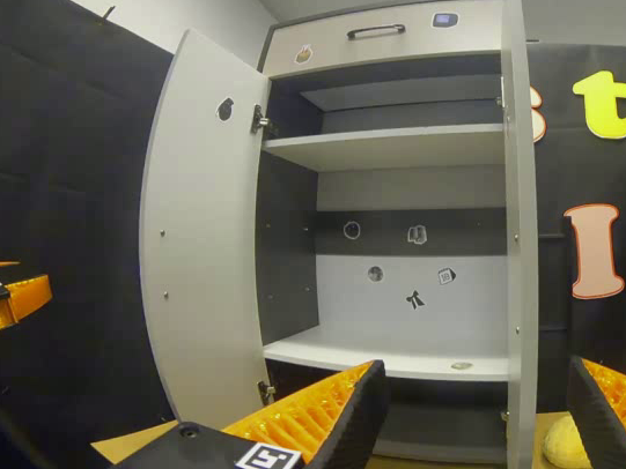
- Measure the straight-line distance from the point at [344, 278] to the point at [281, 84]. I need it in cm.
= 48.7
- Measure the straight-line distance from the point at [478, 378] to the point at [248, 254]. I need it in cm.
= 43.4
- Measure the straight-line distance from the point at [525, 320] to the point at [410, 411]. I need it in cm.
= 53.9
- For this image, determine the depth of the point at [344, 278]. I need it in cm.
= 84.0
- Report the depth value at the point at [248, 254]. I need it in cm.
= 65.4
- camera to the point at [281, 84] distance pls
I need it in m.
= 0.696
